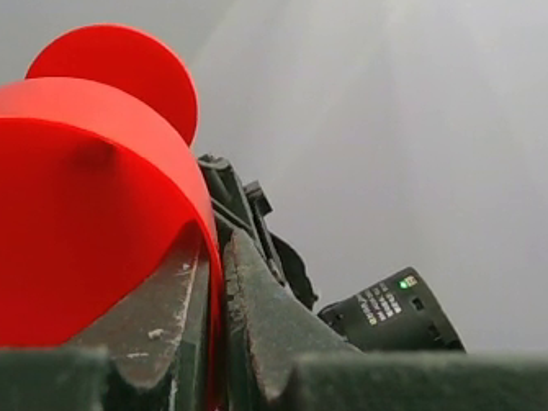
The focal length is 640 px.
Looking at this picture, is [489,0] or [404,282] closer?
[404,282]

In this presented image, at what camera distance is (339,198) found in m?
0.87

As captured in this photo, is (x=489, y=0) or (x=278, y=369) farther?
(x=489, y=0)

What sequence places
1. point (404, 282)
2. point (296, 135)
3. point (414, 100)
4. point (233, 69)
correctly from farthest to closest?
1. point (233, 69)
2. point (296, 135)
3. point (414, 100)
4. point (404, 282)

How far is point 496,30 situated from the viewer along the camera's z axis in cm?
79.5

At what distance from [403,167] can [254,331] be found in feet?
2.52

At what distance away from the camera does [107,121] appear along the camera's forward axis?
0.444 feet

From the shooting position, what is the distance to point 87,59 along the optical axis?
0.829ft

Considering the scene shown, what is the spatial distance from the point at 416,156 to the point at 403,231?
0.10 m

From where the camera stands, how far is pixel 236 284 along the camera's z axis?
10.7cm

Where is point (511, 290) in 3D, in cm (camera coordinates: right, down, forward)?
(27.4, 9.8, 77.3)

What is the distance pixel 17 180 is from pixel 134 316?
54 millimetres

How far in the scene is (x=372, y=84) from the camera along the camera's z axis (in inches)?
33.89

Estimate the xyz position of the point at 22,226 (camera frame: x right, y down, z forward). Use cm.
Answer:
(-5.4, 0.5, 13.4)

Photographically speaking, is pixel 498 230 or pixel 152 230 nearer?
pixel 152 230

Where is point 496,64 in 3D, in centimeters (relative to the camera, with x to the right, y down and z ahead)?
(27.0, -17.2, 79.1)

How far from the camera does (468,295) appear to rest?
79.1 cm

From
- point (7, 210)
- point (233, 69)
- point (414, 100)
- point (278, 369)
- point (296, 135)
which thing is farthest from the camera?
point (233, 69)

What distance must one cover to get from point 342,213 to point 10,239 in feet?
2.45

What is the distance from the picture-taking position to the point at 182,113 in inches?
10.38

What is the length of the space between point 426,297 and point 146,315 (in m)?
0.24

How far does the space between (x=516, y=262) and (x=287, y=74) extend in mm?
396

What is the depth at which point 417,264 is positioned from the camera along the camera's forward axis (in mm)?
819
